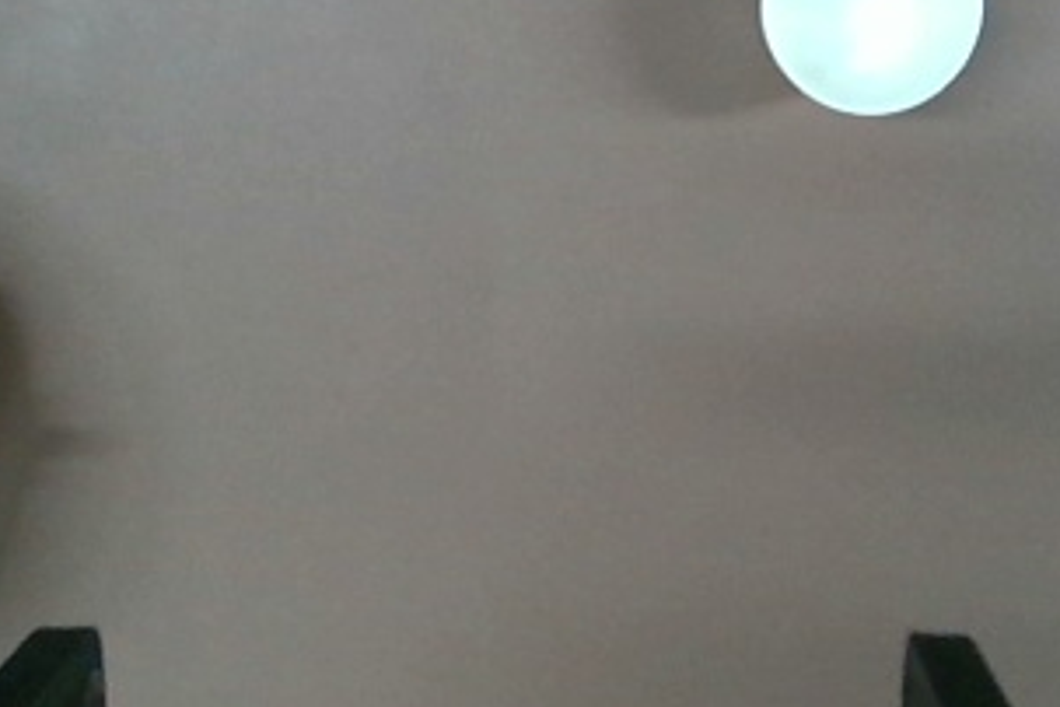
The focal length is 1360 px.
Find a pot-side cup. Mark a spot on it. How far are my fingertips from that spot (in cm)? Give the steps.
Where the fingertips would meet: pixel (502, 706), depth ≈ 16.4 cm
Pot-side cup: pixel (872, 1), depth ≈ 48.5 cm
Forward = object depth - fingertip depth = 48.5 - 16.4 = 32.1 cm
Right of the fingertips ≈ 11.2 cm
Down from the fingertips ≈ -13.1 cm
Straight-line distance = √(forward² + right² + down²) = √(32.1² + 11.2² + (-13.1)²) = 36.4 cm
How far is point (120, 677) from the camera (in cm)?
57.2
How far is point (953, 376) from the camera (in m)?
0.564
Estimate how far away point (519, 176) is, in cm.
55.7
